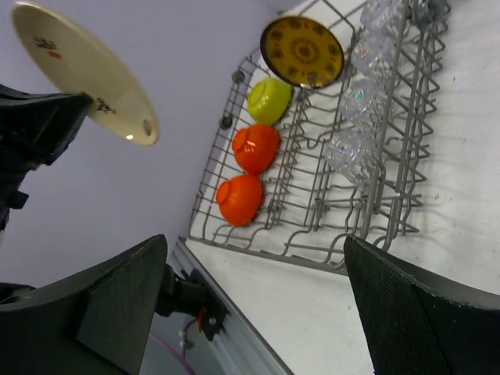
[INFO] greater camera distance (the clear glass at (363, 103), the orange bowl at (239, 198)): The orange bowl.
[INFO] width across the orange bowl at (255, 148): 9.4 centimetres.
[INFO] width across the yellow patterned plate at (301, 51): 14.2 centimetres.
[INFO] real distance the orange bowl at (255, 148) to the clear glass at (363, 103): 27.8 centimetres.
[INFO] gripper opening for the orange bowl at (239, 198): 9.2 centimetres.
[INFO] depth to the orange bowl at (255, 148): 59.3 centimetres.
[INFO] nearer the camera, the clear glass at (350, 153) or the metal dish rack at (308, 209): The clear glass.
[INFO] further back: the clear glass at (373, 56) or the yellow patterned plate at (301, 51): The yellow patterned plate.
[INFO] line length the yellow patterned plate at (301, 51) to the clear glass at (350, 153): 27.6 centimetres.
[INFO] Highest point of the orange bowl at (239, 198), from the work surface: 6.9 centimetres.
